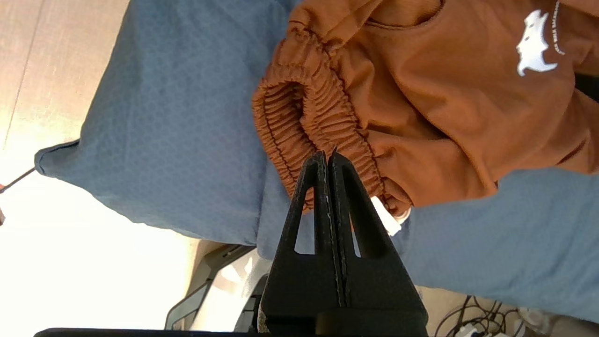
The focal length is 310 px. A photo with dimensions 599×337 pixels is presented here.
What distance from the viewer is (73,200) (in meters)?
0.763

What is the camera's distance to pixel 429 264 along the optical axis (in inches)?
14.44

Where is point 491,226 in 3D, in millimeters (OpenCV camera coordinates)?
(227, 66, 360)

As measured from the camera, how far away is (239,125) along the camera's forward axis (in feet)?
0.817

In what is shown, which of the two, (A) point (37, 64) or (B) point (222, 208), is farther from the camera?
(A) point (37, 64)

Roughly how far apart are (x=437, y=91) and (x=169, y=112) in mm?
209

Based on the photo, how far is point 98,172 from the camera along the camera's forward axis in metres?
0.263

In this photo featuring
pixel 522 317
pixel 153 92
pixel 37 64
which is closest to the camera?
pixel 153 92

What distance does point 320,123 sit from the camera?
21.2 cm

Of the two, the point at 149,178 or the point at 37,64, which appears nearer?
the point at 149,178

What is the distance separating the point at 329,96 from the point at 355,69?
0.120 feet

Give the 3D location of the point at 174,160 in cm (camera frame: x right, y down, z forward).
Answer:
(-10.4, -0.9, 25.4)

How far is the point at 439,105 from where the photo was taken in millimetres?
237

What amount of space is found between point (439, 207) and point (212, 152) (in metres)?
0.243

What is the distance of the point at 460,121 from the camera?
0.790 feet

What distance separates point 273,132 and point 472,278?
34.6 cm

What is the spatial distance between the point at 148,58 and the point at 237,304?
53.3 centimetres

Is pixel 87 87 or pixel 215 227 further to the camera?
pixel 87 87

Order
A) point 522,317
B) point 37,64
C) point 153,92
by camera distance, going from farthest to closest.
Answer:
point 522,317 → point 37,64 → point 153,92

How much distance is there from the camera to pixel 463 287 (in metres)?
0.409

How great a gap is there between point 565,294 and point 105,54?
1.078m

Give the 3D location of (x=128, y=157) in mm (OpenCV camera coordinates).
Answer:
(-143, -11, 253)

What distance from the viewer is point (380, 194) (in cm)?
23.5
